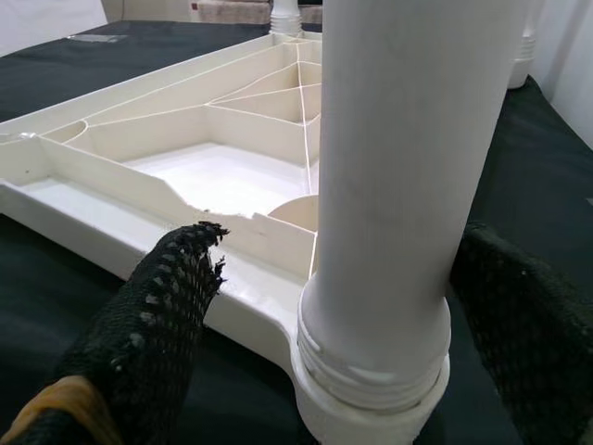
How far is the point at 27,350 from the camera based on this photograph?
6.26 inches

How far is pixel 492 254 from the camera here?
0.076m

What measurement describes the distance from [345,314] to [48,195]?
9.27 inches

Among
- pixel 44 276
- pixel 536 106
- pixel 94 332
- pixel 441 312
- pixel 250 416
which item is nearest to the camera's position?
pixel 94 332

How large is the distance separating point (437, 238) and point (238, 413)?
0.335 feet

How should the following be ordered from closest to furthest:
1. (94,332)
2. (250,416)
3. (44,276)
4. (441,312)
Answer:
1. (94,332)
2. (441,312)
3. (250,416)
4. (44,276)

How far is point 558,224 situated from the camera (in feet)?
0.765

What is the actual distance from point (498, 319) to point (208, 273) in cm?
6.3

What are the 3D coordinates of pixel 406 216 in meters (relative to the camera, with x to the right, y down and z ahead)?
(0.020, -0.001, 0.069)

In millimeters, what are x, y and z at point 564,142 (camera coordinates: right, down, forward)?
(237, -72, 333)

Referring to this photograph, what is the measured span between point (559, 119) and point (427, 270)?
395mm

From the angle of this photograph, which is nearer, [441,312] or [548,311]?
[548,311]

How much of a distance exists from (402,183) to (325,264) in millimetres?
28

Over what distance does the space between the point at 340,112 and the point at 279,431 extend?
11.2cm

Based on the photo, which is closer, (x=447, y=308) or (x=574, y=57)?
(x=447, y=308)

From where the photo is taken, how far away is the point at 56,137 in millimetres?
271

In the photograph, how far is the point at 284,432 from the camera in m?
0.128

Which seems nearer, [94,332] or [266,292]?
[94,332]

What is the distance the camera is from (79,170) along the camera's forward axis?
0.802 feet

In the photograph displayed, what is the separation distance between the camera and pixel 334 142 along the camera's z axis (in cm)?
6.8

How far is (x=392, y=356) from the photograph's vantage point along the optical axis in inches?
3.47

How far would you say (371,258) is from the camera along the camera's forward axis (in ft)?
0.245

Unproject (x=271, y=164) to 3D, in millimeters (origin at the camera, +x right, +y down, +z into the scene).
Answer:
(-22, -45, 291)
